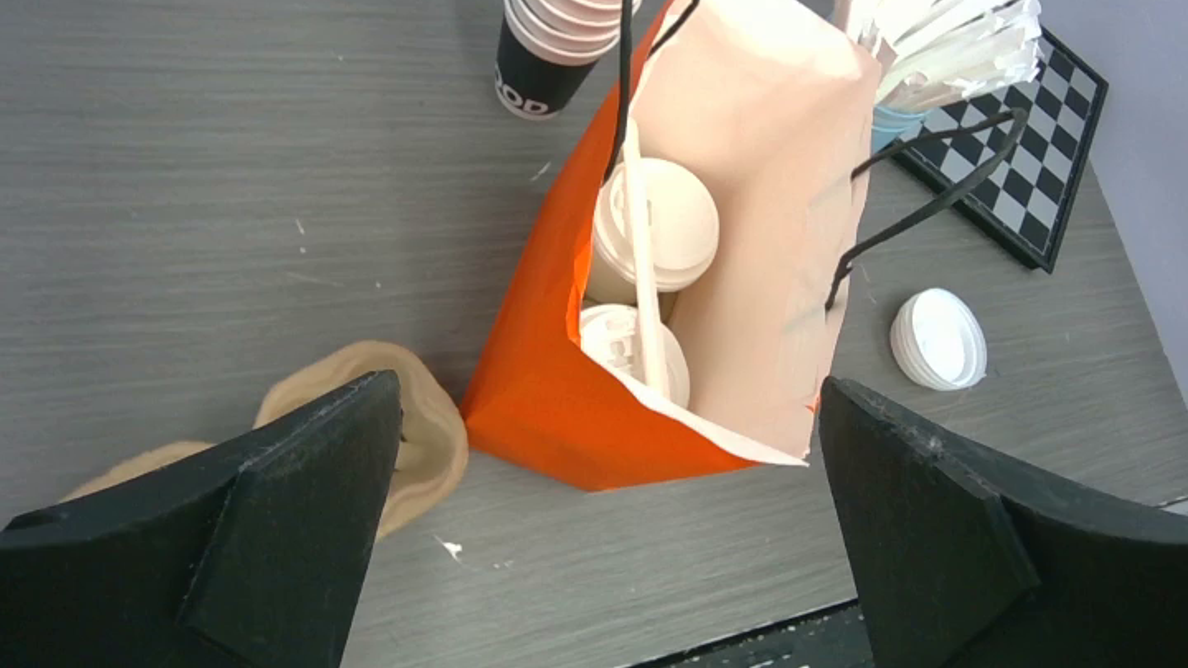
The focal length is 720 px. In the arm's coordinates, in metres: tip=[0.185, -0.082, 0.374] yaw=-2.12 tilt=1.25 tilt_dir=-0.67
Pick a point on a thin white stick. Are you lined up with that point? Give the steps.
Thin white stick: at (637, 198)
Spot straight below the gripper: (440, 503)
Offset right in the picture ≈ 0.089 m
Offset up in the picture ≈ 0.168 m
Picture right, in the arm's axes = (cos(yaw), sin(yaw)) = (cos(-2.12), sin(-2.12)) = (-0.522, -0.853)
Picture up, in the arm's axes = (-sin(yaw), cos(yaw)) = (0.853, -0.522)
Move = offset right × picture right + offset up × picture up = 0.089 × (-0.522, -0.853) + 0.168 × (0.853, -0.522) = (0.097, -0.164) m
Goal = tip + move = (0.185, -0.082) + (0.097, -0.164) = (0.282, -0.246) m
Distance to move = √(0.097² + (-0.164)²) = 0.191 m
Lined up (within 0.02 m)? 0.191 ≥ 0.02, so no
